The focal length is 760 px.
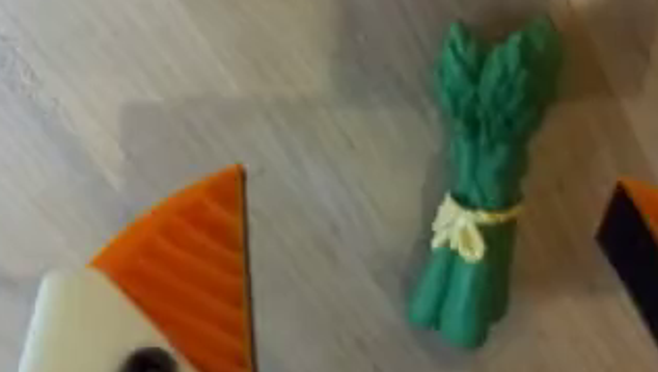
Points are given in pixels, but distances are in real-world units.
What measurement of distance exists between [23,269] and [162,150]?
0.207 feet

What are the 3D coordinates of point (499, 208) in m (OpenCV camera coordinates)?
(0.048, 0.007, 0.223)

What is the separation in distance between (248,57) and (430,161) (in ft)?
0.215

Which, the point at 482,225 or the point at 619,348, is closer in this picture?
the point at 482,225

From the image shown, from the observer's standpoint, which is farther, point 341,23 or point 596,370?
point 596,370

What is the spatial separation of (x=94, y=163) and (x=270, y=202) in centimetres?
5.8

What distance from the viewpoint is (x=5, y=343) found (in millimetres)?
250

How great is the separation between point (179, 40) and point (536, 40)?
101 mm

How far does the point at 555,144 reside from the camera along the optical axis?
0.798 feet

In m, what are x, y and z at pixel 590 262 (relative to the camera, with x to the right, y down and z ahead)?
(0.085, 0.025, 0.258)

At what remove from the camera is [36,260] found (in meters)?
0.242

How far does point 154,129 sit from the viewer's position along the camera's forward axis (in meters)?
0.233

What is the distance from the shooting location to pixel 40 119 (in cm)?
22.8

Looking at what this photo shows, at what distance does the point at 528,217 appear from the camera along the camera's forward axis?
25.0cm

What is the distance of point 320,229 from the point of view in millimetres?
247

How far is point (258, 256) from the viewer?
0.246 meters

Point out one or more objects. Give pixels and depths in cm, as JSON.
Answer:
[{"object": "vegetable", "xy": [480, 188], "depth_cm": 22.0}]
